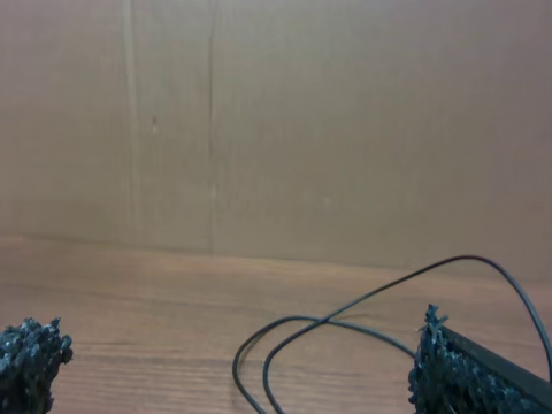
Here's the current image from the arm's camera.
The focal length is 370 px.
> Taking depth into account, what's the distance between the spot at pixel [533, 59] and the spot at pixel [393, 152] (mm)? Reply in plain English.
A straight line from the spot at pixel [533, 59] to the spot at pixel [393, 152] would be 214 millimeters long.
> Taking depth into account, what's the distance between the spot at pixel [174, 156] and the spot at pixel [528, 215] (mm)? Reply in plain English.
A straight line from the spot at pixel [174, 156] to the spot at pixel [528, 215] would be 565 millimeters long.
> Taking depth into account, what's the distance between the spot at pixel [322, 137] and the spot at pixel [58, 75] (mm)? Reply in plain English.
A straight line from the spot at pixel [322, 137] to the spot at pixel [58, 75] would be 462 millimeters long.
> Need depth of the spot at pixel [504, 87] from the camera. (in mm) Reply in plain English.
The z-distance from the camera to the spot at pixel [504, 87] is 555 millimeters.
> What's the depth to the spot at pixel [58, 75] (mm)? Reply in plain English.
The spot at pixel [58, 75] appears at a camera distance of 606 millimeters.
